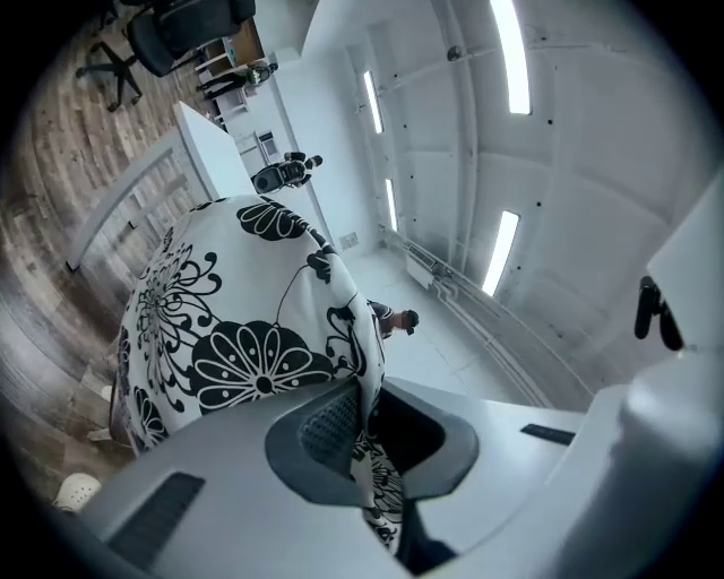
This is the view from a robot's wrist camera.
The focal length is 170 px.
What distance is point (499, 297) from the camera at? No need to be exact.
That's 2.79 metres.
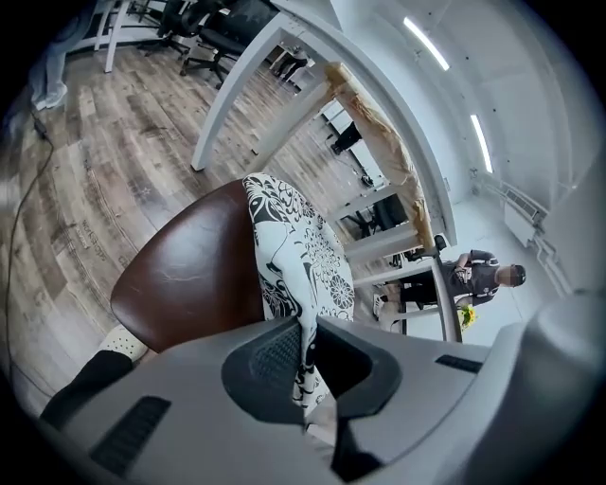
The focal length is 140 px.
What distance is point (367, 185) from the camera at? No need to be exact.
That's 3.27 metres.
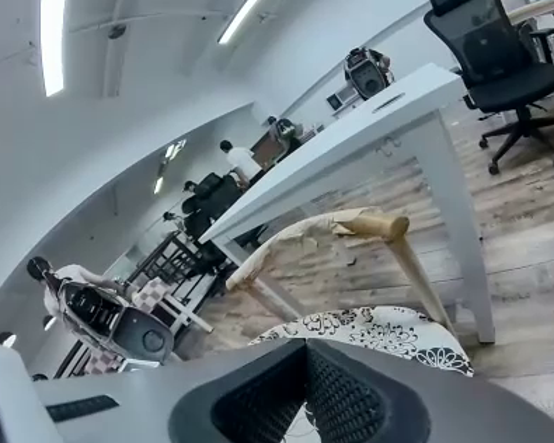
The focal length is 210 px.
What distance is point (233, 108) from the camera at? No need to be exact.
That's 4.52 metres.
